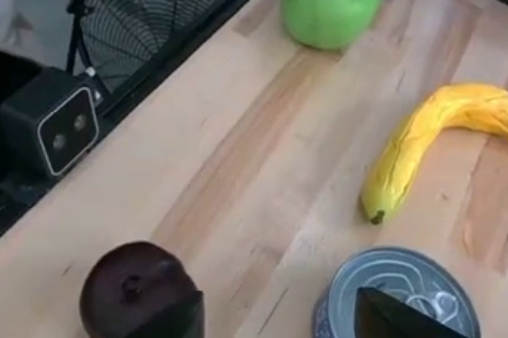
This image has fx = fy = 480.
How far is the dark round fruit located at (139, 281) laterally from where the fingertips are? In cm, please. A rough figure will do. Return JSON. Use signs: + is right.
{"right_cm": -6}
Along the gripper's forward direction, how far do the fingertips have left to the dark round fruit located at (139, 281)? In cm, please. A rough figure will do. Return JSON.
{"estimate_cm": 10}
